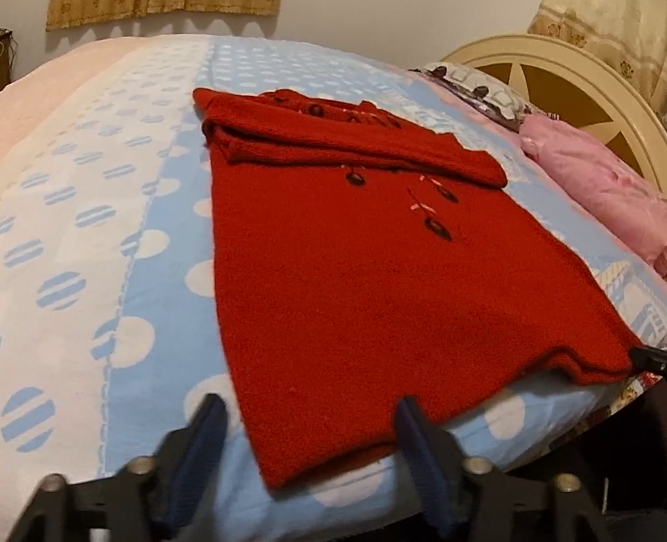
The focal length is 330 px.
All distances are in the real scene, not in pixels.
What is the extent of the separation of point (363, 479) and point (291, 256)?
12.0 centimetres

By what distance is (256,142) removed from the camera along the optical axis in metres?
0.285

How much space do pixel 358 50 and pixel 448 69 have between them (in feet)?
3.551

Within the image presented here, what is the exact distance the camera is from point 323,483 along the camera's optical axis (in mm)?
99

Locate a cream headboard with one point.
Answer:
(587, 73)

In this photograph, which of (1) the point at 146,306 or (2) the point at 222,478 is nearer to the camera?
(2) the point at 222,478

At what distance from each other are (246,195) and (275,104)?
0.243 meters

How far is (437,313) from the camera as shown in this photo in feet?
0.539

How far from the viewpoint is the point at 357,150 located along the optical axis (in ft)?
1.062

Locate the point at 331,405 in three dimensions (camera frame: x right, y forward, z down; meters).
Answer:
(0.000, 0.113, 0.049)

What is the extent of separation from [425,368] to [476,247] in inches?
5.76

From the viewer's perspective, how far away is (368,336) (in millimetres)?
145

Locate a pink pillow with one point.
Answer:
(603, 186)

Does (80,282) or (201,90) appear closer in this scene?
(80,282)

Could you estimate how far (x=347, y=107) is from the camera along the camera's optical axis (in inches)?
19.52

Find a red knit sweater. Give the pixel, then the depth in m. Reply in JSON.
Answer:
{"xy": [372, 283], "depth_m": 0.177}

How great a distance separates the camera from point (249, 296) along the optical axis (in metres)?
0.150

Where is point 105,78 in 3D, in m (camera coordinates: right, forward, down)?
(-0.415, 0.437, -0.390)

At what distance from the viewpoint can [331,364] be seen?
129 mm

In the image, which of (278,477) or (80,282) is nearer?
(278,477)
